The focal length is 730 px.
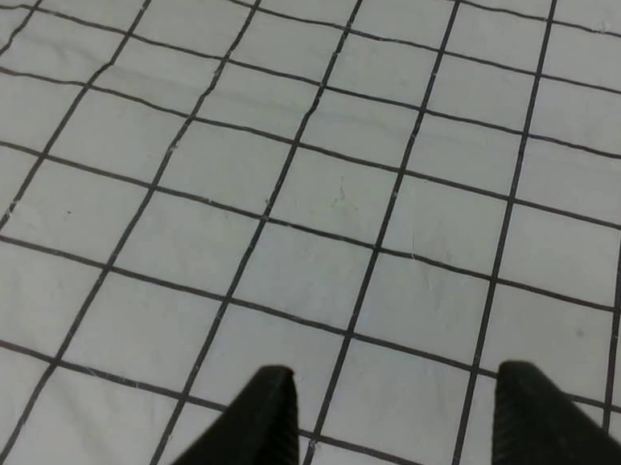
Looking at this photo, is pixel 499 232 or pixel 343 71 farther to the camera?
pixel 343 71

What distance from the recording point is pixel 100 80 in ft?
1.136

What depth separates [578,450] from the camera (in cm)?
8.4

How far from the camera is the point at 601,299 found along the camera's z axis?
0.283 m

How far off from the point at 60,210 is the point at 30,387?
0.075 meters

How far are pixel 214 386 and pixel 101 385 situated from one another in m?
0.039

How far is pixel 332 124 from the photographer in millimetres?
333

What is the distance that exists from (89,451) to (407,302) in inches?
4.91

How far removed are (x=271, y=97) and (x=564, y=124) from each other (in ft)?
0.451

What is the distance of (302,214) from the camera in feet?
1.005

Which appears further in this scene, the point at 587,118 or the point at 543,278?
the point at 587,118

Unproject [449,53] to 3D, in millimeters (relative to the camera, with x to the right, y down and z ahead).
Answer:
(69, -89, 359)

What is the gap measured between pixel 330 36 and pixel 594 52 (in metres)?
0.134

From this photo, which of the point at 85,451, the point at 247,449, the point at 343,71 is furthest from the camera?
the point at 343,71

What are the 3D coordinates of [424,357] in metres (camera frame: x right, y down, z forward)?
(0.043, 0.047, 0.271)

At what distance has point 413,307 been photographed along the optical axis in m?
0.283

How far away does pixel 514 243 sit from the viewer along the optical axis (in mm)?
298

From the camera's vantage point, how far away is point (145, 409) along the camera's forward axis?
0.263 metres

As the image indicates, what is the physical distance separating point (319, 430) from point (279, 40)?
0.196 metres

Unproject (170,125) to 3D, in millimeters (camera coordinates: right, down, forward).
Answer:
(-62, -48, 332)

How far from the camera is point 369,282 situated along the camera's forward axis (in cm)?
28.9

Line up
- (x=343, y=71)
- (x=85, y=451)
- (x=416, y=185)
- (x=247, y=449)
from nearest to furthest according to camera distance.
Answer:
(x=247, y=449), (x=85, y=451), (x=416, y=185), (x=343, y=71)

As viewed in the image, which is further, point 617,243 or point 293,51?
point 293,51
